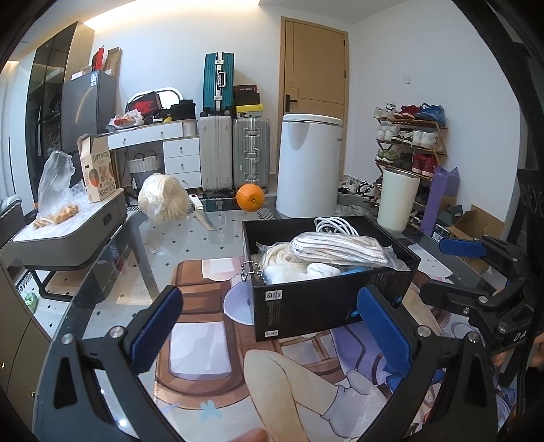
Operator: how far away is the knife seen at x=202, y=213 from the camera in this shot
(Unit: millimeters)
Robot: 460 mm.
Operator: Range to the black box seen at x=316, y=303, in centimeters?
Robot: 16.6 cm.
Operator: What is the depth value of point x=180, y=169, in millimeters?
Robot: 1748 mm.
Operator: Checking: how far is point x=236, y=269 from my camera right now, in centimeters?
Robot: 27.9 cm.
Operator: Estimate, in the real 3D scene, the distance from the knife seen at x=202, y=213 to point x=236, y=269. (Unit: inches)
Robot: 9.0 in.
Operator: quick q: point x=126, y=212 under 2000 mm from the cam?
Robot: Yes.
